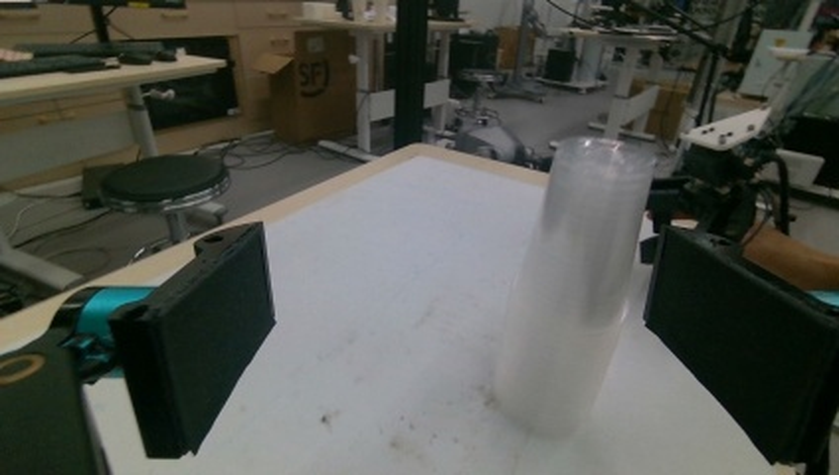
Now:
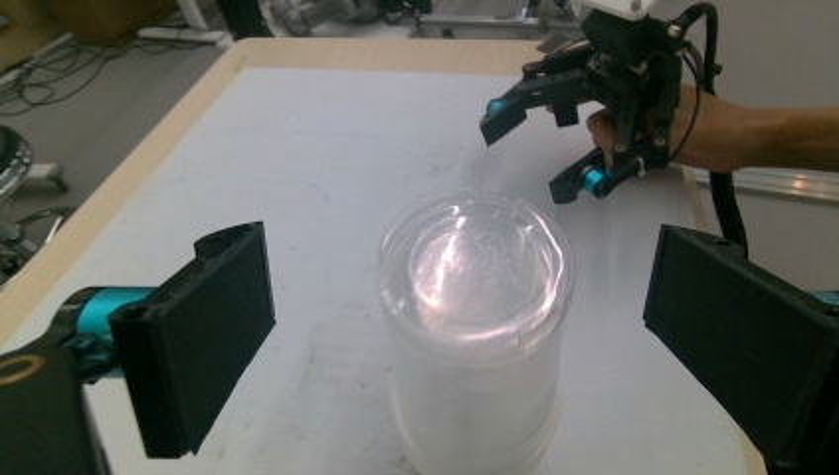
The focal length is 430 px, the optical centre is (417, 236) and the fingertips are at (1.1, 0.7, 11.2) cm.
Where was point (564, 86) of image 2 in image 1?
[665, 197]
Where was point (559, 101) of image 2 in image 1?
[658, 210]
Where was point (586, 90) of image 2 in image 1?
[681, 202]
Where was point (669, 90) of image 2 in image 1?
[744, 207]
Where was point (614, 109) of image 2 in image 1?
[698, 216]
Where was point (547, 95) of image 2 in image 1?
[651, 203]
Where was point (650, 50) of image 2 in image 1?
[733, 180]
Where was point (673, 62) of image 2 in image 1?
[750, 190]
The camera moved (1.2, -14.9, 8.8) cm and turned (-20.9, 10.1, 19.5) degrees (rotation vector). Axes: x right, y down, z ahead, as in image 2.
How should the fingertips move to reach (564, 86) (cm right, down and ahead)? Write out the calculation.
In image 1: (665, 197)
Lens distortion: small
Without the rotation = (665, 197) rotated by (20.9, -10.1, -19.5) degrees = (544, -38)
Parallax in y = -38 - 86 = -124 px
Pixels from centre = -38 - 236 = -274 px
Depth = (focal length * move down - pixels from centre * move ahead) / parallax = (430 * (-14.9) - (-274) * 8.8) / (-124) = (-6407 - (-2411.2)) / (-124) = -3995.8 / (-124) = 32.2 cm
Right of the camera = (x - centre x) * depth / focal length = (564 - 417) * 32.2 / 430 = 11.0 cm
Down from the camera = (y - centre y) * depth / focal length = (86 - 236) * 32.2 / 430 = -11.2 cm
From the fingertips = (right, down, depth) - fingertips = (11.0, -11.2, 32.2) - (1.1, 0.7, 11.2) = (9.9, -11.9, 21.0) cm
Would the fingertips close on that exact spot? no
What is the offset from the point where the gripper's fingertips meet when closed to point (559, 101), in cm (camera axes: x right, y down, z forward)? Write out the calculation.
In image 1: (658, 210)
Lens distortion: small
Without the rotation = (658, 210) rotated by (20.9, -10.1, -19.5) degrees = (540, -21)
Parallax in y = -21 - 101 = -122 px
Pixels from centre = -21 - 236 = -257 px
Depth = (focal length * move down - pixels from centre * move ahead) / parallax = (430 * (-14.9) - (-257) * 8.8) / (-122) = (-6407 - (-2261.6)) / (-122) = -4145.4 / (-122) = 34.0 cm
Right of the camera = (x - centre x) * depth / focal length = (559 - 417) * 34.0 / 430 = 11.2 cm
Down from the camera = (y - centre y) * depth / focal length = (101 - 236) * 34.0 / 430 = -10.7 cm
From the fingertips = (right, down, depth) - fingertips = (11.2, -10.7, 34.0) - (1.1, 0.7, 11.2) = (10.1, -11.4, 22.8) cm
Would the fingertips close on that exact spot? no
